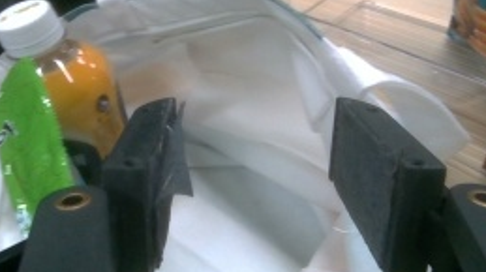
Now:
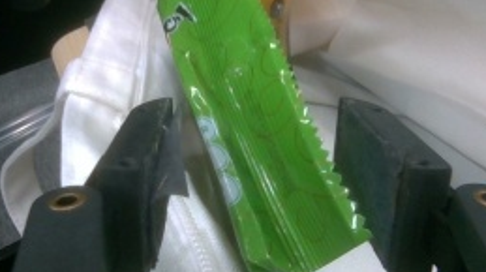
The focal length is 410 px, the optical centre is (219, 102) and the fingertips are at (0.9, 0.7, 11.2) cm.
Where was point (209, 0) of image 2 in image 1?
[24, 118]
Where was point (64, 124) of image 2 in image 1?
out of view
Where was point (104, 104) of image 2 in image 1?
out of view
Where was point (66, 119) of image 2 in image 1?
out of view
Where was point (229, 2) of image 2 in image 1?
[36, 120]
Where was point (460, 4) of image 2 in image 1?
[270, 70]
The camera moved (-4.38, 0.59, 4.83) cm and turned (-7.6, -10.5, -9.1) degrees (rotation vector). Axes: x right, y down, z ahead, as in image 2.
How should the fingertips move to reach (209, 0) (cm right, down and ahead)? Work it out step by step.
In image 1: (24, 118)
Lens distortion: small
With the camera's turn undone = (24, 118) rotated by (7.6, 10.5, 9.1) degrees = (112, 41)
Disparity in x = 112 - 209 = -97 px
Pixels from centre = 112 - 219 = -107 px
Depth = (focal length × move right - pixels from centre × move ahead) / disparity = (410 × (-4.38) - (-107) × 4.83) / (-97) = (-1795.8 - (-516.81)) / (-97) = -1278.99 / (-97) = 13.2 cm
Right of the camera = (x - centre x) × depth / focal length = (209 - 219) × 13.2 / 410 = -0.3 cm
Down from the camera = (y - centre y) × depth / focal length = (0 - 102) × 13.2 / 410 = -3.3 cm
Offset = (right, down, depth) - fingertips = (-0.3, -3.3, 13.2) - (0.9, 0.7, 11.2) = (-1.2, -4.0, 2.0) cm
Is that point where the fingertips would close? no
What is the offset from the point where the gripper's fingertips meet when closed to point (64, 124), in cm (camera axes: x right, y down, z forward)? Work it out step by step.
In image 1: out of view, so can't triangulate
Depth ≈ 15.7 cm
Right of the camera = (x - centre x) × depth / focal length = (64 - 219) × 15.7 / 410 = -5.9 cm
Down from the camera = (y - centre y) × depth / focal length = (124 - 102) × 15.7 / 410 = 0.8 cm
Offset = (right, down, depth) - fingertips = (-5.9, 0.8, 15.7) - (0.9, 0.7, 11.2) = (-6.8, 0.1, 4.5) cm
Is that point where the fingertips would close? no
